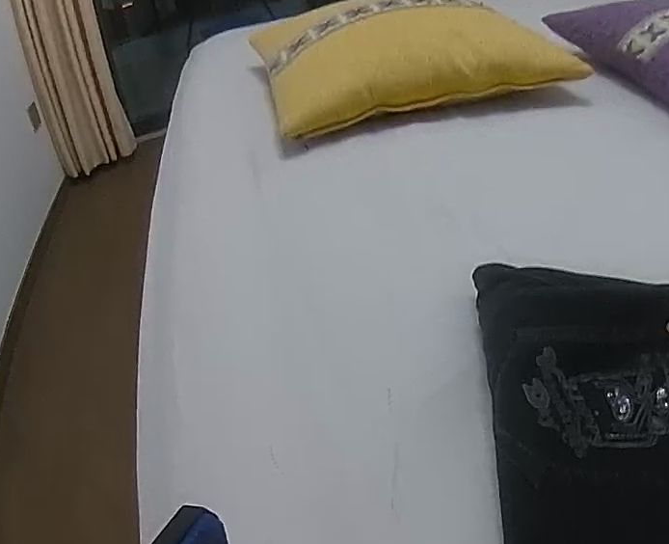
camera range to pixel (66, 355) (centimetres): 145
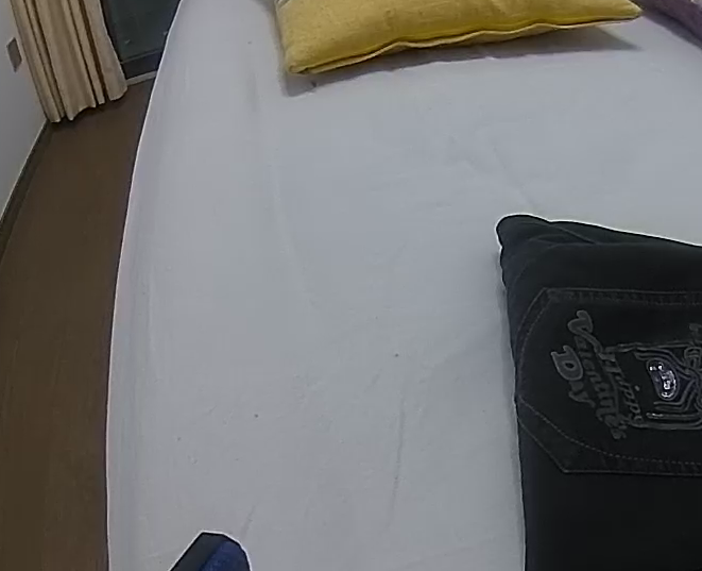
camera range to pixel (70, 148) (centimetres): 204
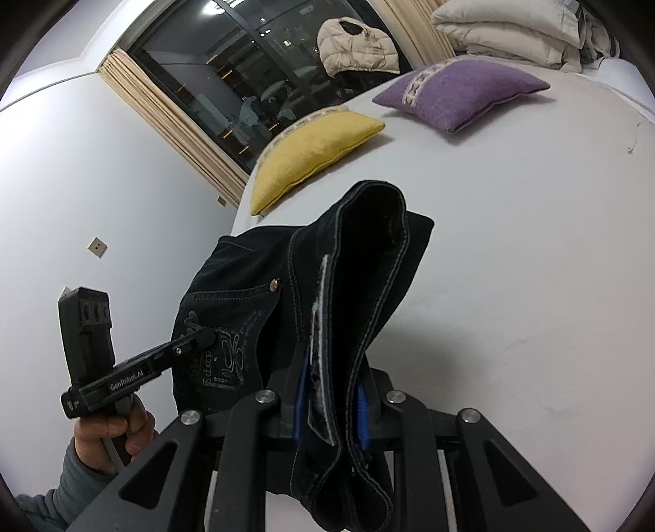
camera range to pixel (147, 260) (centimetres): 111
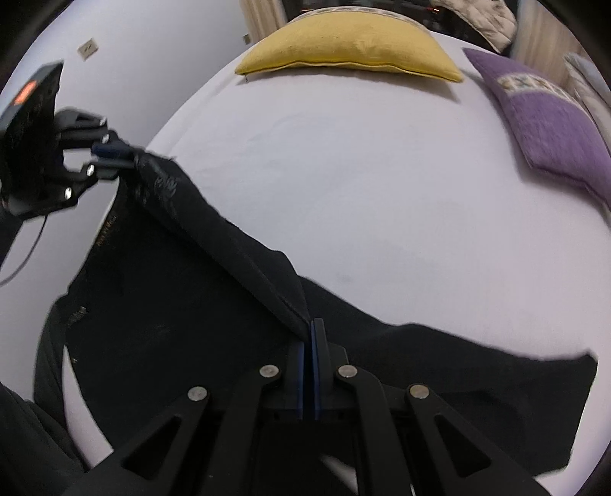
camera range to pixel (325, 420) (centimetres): 7
